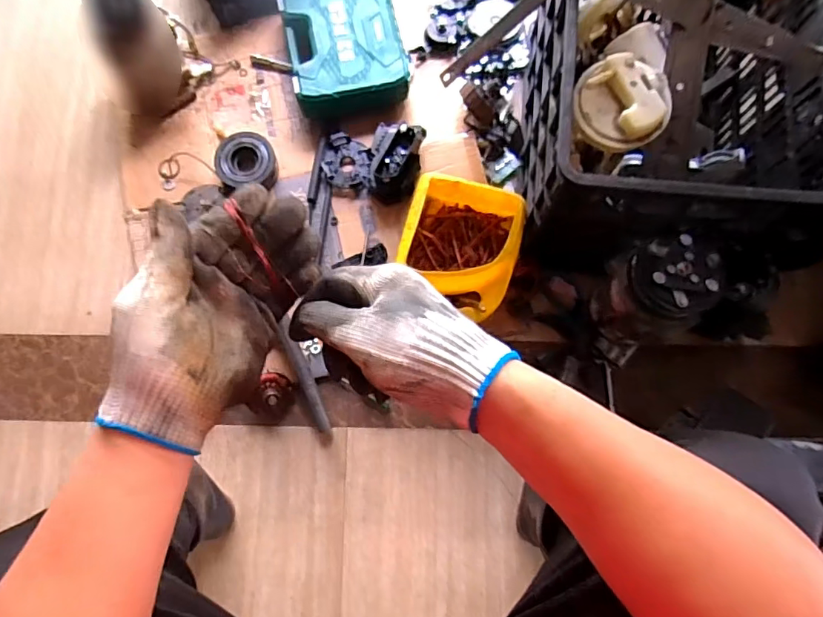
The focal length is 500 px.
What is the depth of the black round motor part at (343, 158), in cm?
88.9
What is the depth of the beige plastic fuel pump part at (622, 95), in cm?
63.1
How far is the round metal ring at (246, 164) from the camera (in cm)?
90.4
